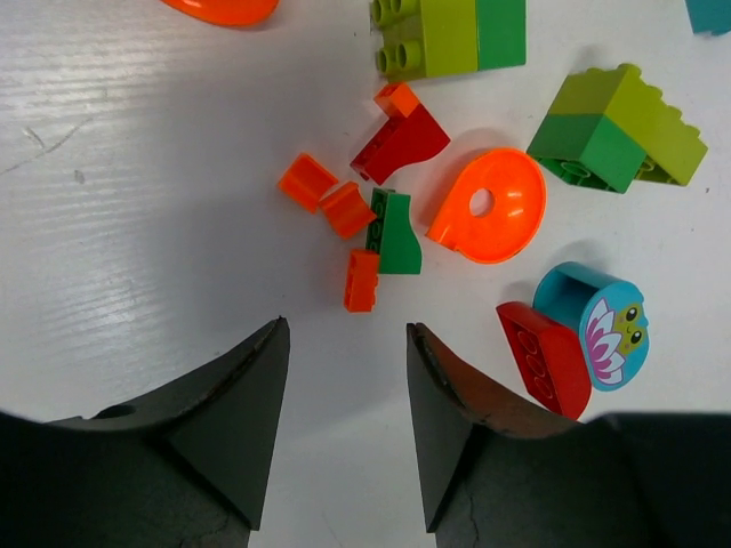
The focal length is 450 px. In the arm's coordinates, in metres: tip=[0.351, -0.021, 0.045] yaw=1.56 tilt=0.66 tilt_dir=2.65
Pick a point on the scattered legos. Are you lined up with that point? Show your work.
Scattered legos: at (396, 238)
Spot straight below the gripper: (317, 292)
Offset right in the image ~ 0.028 m
Offset up in the image ~ 0.024 m
Image right, in the arm's axes = (cos(yaw), sin(yaw)) = (cos(1.56), sin(1.56)) = (0.011, 1.000)
Image up, in the arm's axes = (-sin(yaw), cos(yaw)) = (-1.000, 0.011)
Move = offset right * image right + offset up * image up = 0.028 * (0.011, 1.000) + 0.024 * (-1.000, 0.011) = (-0.024, 0.028) m
New position = tip + move = (0.351, -0.021) + (-0.024, 0.028) = (0.327, 0.007) m
Length of the move = sqrt((-0.024)**2 + 0.028**2) = 0.037 m
Lined up (within 0.02 m)? 0.037 >= 0.02, so no
